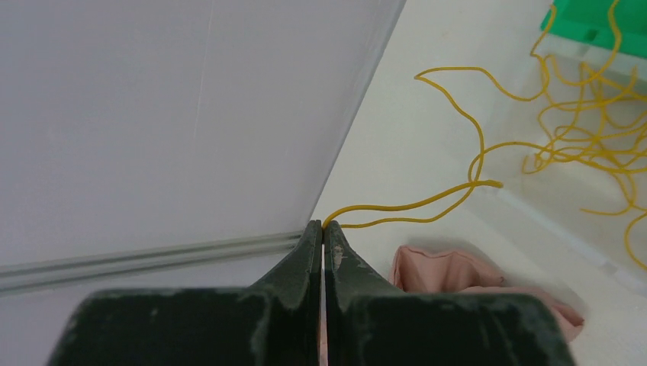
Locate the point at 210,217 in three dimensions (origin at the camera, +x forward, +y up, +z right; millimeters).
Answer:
(570, -58, -204)

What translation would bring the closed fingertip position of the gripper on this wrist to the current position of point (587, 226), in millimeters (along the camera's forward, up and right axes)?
(128, -17, 222)

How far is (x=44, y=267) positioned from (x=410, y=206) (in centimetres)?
53.0

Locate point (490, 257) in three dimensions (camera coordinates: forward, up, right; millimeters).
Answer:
(352, -79, 173)

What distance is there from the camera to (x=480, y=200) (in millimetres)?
360

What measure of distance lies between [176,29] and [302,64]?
0.16 metres

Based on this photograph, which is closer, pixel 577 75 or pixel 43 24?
pixel 577 75

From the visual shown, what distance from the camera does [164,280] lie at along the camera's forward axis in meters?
0.55

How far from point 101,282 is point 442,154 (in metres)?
0.54

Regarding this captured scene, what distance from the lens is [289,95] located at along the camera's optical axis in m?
0.48

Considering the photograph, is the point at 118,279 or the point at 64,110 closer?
the point at 64,110

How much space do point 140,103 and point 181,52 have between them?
0.266 feet

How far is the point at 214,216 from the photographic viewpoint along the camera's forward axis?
0.57m

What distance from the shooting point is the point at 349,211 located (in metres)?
0.56

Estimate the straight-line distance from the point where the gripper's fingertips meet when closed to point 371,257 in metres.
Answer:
0.38

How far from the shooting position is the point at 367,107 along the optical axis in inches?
20.06

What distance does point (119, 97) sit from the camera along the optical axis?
0.38m

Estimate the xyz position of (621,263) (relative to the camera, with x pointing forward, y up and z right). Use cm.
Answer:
(20.5, -5.0, 18.4)

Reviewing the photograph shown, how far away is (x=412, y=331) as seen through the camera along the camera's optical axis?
0.101ft

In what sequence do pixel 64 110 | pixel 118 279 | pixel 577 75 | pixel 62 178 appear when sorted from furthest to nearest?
1. pixel 118 279
2. pixel 62 178
3. pixel 64 110
4. pixel 577 75

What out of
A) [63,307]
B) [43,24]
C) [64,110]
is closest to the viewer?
[43,24]

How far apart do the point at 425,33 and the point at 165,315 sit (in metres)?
0.45

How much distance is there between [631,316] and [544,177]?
12.5cm

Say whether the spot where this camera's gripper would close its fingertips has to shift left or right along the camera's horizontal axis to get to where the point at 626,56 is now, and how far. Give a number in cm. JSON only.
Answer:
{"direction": "right", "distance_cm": 18.1}

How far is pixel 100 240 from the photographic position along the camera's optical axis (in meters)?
0.50

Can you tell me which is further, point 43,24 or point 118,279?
point 118,279

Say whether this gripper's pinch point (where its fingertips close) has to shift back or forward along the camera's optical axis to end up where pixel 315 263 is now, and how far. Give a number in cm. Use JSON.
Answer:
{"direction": "back", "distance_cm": 5.6}
